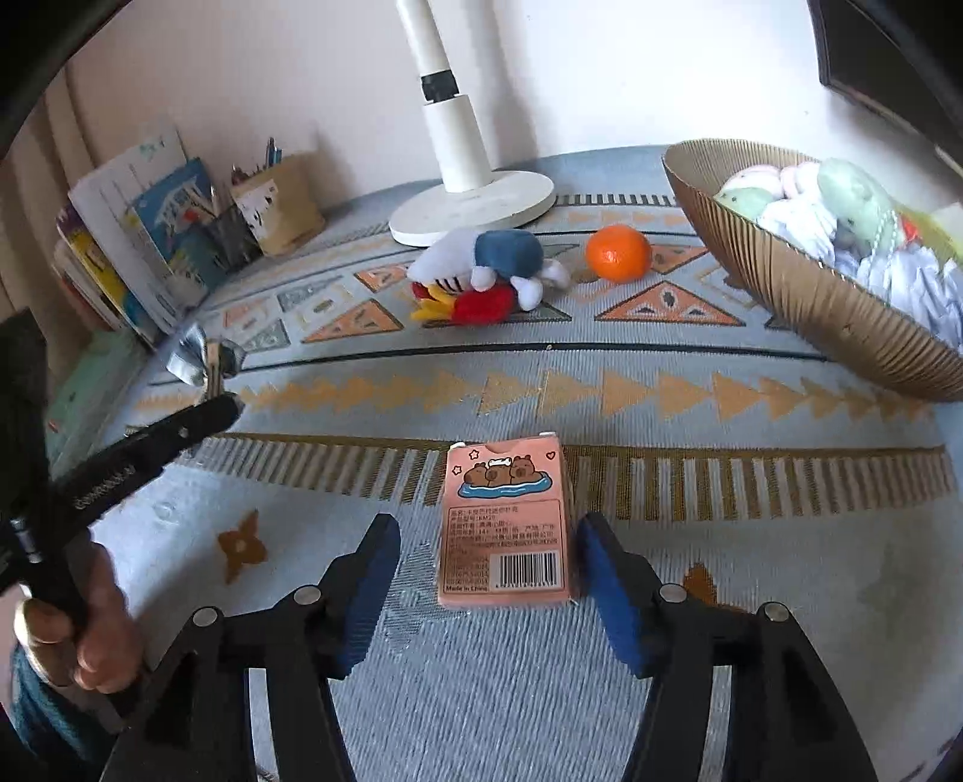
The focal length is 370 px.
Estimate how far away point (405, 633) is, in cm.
11.5
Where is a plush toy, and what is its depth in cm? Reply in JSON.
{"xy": [488, 277], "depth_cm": 18.6}
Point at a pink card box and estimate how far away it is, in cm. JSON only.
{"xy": [504, 530], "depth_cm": 11.0}
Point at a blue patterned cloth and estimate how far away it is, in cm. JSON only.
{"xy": [602, 692], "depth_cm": 8.9}
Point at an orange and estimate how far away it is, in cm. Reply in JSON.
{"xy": [619, 253], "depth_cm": 18.1}
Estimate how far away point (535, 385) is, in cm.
16.8
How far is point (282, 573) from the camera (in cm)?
13.7
